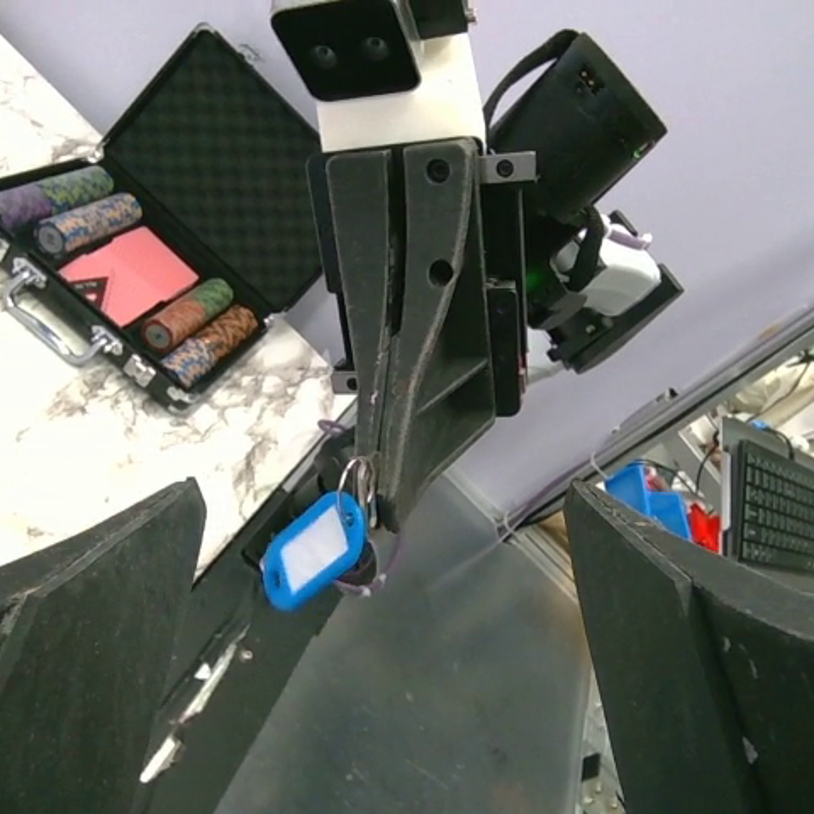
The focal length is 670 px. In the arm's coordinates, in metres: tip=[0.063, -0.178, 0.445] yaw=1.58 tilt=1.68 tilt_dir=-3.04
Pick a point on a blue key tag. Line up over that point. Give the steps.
Blue key tag: at (323, 543)
Where the gripper would land: left of the picture
Error right in the picture ≈ 0.009 m
Error up in the picture ≈ 0.014 m
Picture right, in the arm's axes = (cos(yaw), sin(yaw)) = (cos(1.58), sin(1.58)) = (-0.009, 1.000)
Picture up, in the arm's axes = (-sin(yaw), cos(yaw)) = (-1.000, -0.009)
Move = error right × picture right + error up × picture up = 0.009 × (-0.009, 1.000) + 0.014 × (-1.000, -0.009) = (-0.014, 0.009) m
Target = tip + move = (0.063, -0.178) + (-0.014, 0.009) = (0.049, -0.169) m
Length of the move = √((-0.014)² + 0.009²) = 0.017 m
Lined up before the move (within 0.02 m)? 0.017 < 0.02, so yes
